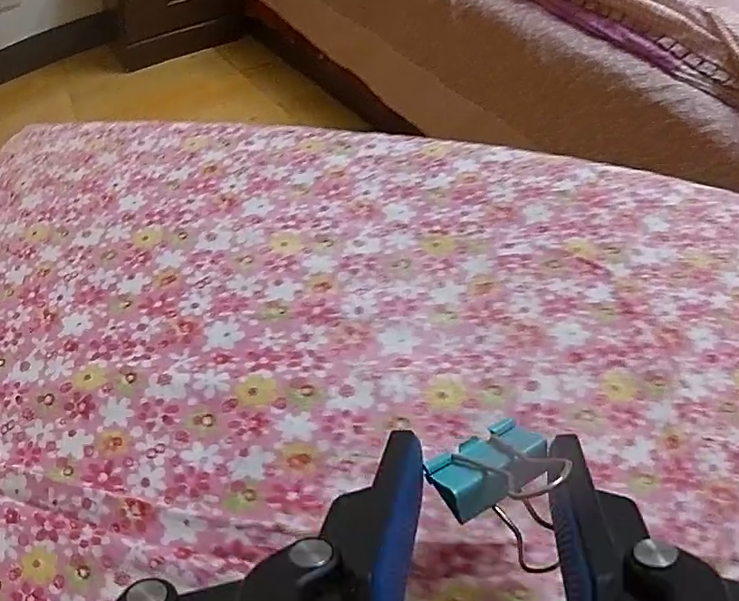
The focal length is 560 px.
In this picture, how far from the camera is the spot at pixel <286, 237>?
219 mm
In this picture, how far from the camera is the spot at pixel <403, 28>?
1006 mm
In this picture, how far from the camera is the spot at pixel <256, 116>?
1334 mm
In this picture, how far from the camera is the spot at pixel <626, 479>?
151 mm
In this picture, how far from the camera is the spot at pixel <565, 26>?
754 mm
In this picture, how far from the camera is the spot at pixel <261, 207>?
232 mm
